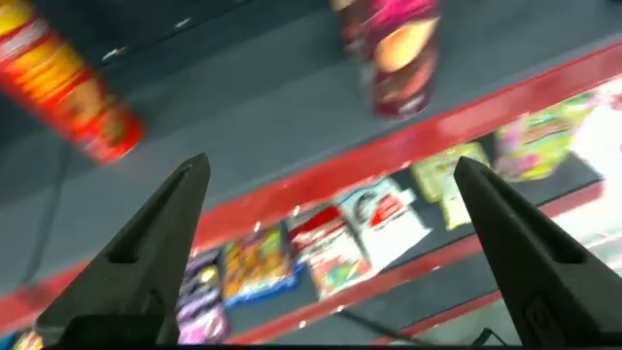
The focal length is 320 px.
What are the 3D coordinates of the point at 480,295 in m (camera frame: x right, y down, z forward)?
(0.511, 0.339, 0.959)

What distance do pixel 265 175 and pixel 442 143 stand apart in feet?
0.624

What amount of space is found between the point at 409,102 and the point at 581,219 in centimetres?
114.9

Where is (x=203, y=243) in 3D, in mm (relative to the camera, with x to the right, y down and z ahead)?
(-114, 66, 345)

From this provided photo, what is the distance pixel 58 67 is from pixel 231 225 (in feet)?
0.796

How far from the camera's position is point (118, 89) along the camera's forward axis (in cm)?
51.6

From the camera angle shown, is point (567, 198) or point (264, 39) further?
point (567, 198)

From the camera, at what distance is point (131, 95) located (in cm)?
51.6

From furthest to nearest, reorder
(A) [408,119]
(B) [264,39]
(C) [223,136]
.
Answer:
1. (B) [264,39]
2. (C) [223,136]
3. (A) [408,119]

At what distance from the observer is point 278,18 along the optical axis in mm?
506

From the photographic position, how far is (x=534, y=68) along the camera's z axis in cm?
32.7

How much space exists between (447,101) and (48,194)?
0.515 metres

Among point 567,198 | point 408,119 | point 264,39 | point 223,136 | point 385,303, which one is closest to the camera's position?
point 408,119

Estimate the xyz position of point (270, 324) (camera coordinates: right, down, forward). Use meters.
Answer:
(-0.081, 0.295, 0.666)

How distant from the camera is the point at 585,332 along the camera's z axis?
0.068 m

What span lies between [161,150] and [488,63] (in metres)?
0.400

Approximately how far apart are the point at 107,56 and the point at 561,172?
2.907ft

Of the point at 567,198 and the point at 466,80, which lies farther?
the point at 567,198

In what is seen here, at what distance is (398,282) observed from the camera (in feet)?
2.245

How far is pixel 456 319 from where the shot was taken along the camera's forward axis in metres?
1.022

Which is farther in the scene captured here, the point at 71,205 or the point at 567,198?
the point at 567,198

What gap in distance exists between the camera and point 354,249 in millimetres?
675

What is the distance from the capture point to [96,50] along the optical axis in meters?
0.469
